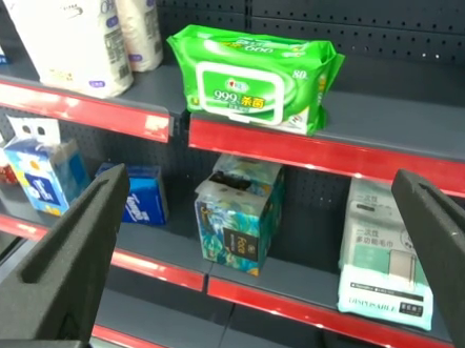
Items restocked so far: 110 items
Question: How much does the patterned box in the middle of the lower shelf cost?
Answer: Can't tell from the photo.

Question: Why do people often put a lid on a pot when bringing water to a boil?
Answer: A lid traps heat and steam, so the water boils sooner.

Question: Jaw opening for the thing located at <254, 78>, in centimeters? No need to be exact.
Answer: about 11 cm

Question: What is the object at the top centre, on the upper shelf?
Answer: It is a bright green plastic pack of wipes.

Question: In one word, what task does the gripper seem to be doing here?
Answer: Picking

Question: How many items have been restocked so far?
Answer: 110 items

